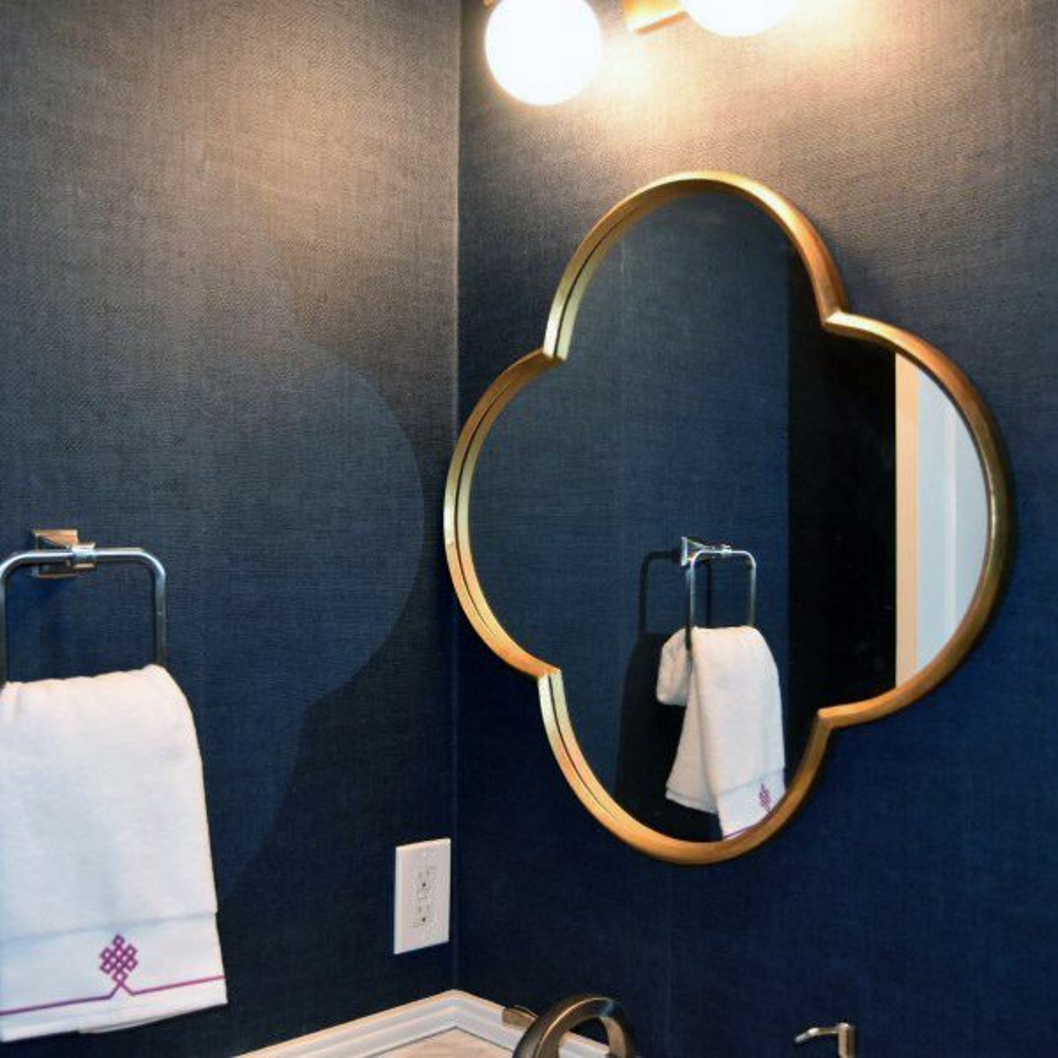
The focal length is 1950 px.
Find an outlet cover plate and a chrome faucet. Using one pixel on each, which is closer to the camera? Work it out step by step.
Outlet cover plate: pixel (423, 894), depth ≈ 220.6 cm
Chrome faucet: pixel (567, 1021), depth ≈ 183.8 cm
Depths: 183.8 < 220.6
Answer: chrome faucet
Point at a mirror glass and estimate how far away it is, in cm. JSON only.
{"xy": [719, 474], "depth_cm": 194.8}
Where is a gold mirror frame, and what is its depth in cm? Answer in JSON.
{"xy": [832, 325], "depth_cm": 185.1}
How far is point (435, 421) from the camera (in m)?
2.241
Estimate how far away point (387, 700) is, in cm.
218.4
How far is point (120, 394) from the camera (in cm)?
196.9
